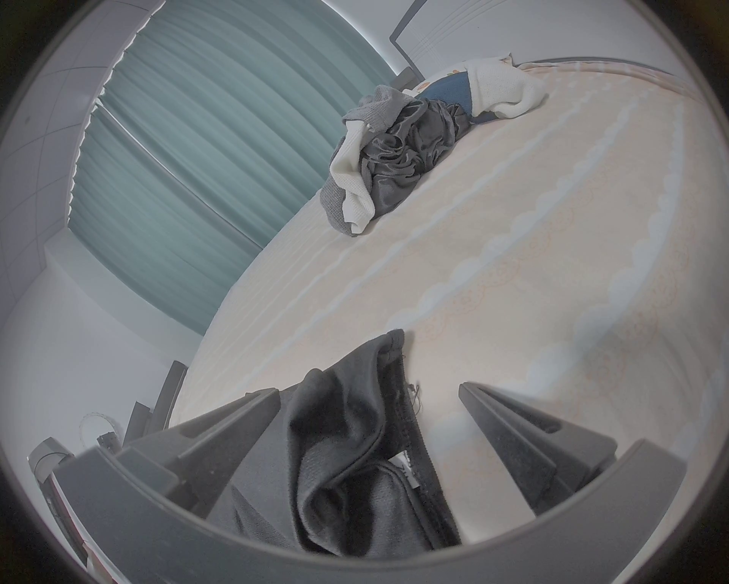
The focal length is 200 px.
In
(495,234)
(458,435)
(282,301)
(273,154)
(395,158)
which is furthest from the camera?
(273,154)

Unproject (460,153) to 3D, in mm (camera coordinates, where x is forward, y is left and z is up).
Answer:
(224, -135, 193)

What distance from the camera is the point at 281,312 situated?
0.301m

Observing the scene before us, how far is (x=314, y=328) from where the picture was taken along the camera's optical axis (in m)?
0.207

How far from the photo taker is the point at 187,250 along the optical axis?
1443 millimetres

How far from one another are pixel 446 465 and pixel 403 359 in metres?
0.064

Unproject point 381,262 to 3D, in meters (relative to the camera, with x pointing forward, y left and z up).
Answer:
(0.195, -0.017, 0.030)

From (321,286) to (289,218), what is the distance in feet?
4.845

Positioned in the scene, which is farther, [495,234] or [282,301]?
[282,301]

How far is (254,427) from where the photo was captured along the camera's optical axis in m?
0.066

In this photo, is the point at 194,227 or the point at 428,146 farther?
the point at 194,227

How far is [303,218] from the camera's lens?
0.757 metres

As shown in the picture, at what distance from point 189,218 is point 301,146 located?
3.715 ft

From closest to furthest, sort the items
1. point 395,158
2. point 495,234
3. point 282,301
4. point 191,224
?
1. point 495,234
2. point 395,158
3. point 282,301
4. point 191,224

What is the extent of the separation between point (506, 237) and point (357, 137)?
0.692 ft

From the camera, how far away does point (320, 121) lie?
43.02 inches

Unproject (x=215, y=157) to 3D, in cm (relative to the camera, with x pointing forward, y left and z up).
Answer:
(107.0, 111.1, 100.4)

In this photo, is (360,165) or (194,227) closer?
(360,165)

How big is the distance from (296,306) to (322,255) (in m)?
0.098

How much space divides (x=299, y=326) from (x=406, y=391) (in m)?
0.166

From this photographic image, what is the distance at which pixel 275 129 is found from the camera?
106.5 centimetres

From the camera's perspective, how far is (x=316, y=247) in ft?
1.204

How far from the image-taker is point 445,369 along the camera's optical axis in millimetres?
98
